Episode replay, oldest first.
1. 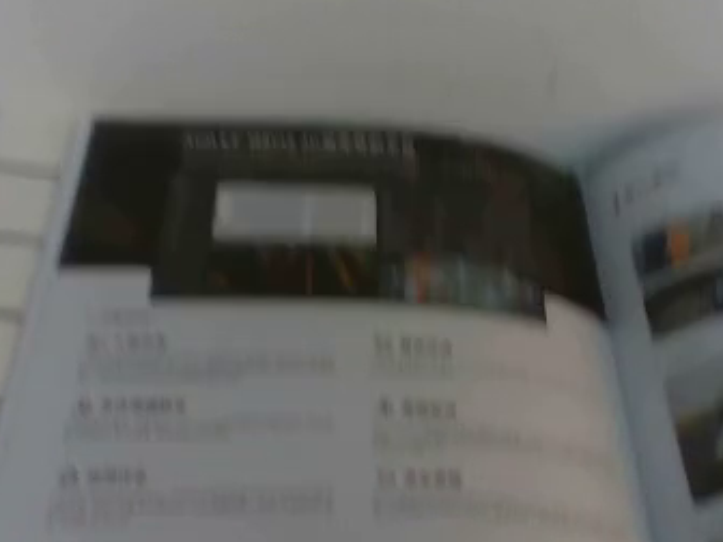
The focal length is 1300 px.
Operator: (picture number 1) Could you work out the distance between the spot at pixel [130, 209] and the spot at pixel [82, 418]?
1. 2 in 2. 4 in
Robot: 2
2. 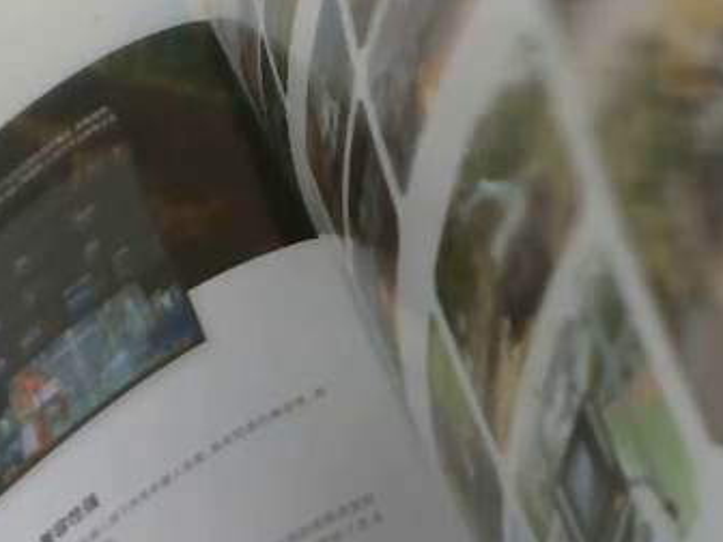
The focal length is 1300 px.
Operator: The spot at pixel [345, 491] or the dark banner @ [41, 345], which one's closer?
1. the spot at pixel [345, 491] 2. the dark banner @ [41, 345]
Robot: 1
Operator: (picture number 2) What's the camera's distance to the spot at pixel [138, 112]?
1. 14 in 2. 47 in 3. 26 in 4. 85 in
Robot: 1
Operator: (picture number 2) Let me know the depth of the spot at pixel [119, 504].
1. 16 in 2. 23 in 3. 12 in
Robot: 3
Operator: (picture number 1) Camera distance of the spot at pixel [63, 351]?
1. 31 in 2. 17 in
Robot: 2
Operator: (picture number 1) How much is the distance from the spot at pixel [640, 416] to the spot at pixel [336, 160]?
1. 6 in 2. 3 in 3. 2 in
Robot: 1
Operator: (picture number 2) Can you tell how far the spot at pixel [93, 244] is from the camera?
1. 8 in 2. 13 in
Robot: 2
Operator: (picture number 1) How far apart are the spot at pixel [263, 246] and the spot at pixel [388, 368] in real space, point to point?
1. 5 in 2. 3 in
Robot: 2
